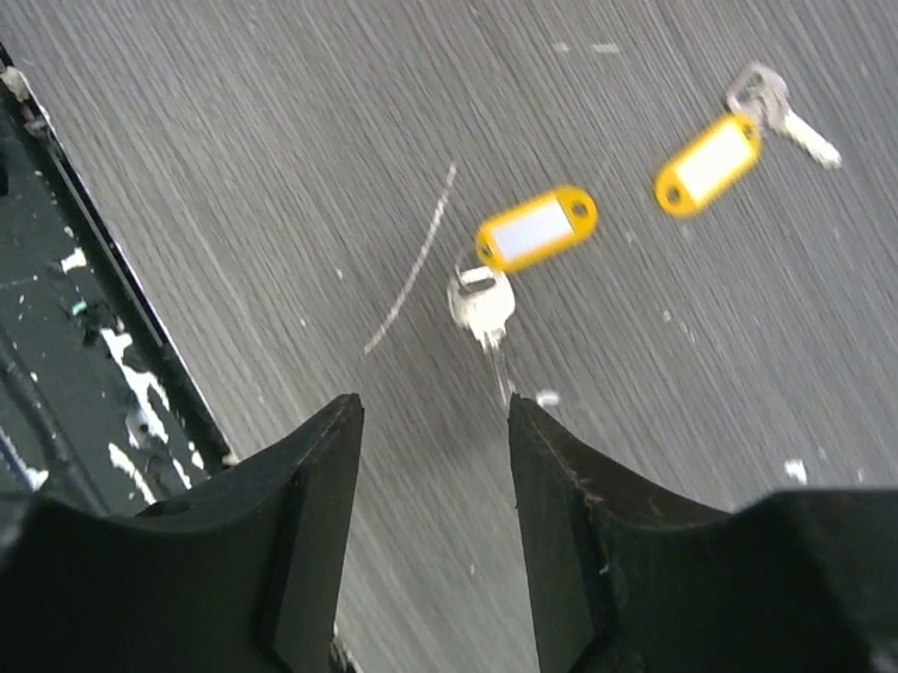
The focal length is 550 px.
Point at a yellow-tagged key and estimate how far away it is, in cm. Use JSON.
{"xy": [719, 157], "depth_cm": 21.2}
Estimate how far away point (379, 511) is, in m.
0.21
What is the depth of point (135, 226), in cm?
20.3
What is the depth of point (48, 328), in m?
0.20
